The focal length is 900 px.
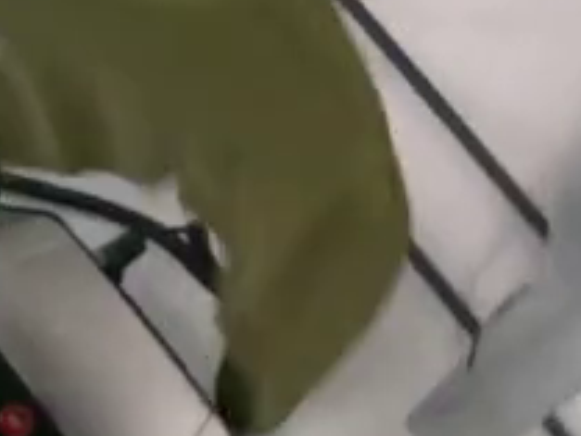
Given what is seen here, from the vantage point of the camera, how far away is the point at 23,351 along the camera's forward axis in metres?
0.712

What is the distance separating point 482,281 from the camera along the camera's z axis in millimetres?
1034

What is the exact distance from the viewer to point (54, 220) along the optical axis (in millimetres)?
742

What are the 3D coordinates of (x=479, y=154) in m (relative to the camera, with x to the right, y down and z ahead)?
(0.227, -0.078, 1.079)

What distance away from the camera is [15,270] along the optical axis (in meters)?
0.730

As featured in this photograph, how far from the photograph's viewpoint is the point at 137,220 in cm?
98.9

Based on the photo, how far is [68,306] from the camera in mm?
724

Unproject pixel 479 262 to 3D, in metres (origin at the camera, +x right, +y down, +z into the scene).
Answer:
(0.218, 0.050, 1.040)

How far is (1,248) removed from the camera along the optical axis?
740mm

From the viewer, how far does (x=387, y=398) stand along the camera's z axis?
98.3 centimetres

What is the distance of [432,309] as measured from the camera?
1.016m

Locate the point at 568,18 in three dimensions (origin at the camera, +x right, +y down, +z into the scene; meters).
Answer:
(0.360, -0.261, 1.159)
